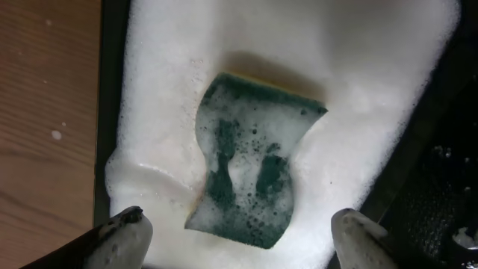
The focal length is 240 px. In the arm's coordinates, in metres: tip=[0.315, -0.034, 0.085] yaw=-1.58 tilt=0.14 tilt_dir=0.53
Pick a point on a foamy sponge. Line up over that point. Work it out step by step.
Foamy sponge: at (255, 119)
Where the gripper would land: (247, 148)
Offset right in the picture ≈ 0.004 m
Offset up in the picture ≈ 0.025 m
Picture right, in the arm's axes = (cos(yaw), sin(yaw)) = (cos(-1.58), sin(-1.58)) = (-0.009, -1.000)
Picture up, in the arm's axes = (-sin(yaw), cos(yaw)) = (1.000, -0.009)
Move = offset right × picture right + offset up × picture up = 0.004 × (-0.009, -1.000) + 0.025 × (1.000, -0.009) = (0.025, -0.004) m
New position = tip + move = (0.315, -0.034) + (0.025, -0.004) = (0.340, -0.038) m
Distance to move = √(0.025² + (-0.004)²) = 0.025 m
Lined up to begin with (within 0.02 m)? 0.025 ≥ 0.02, so no
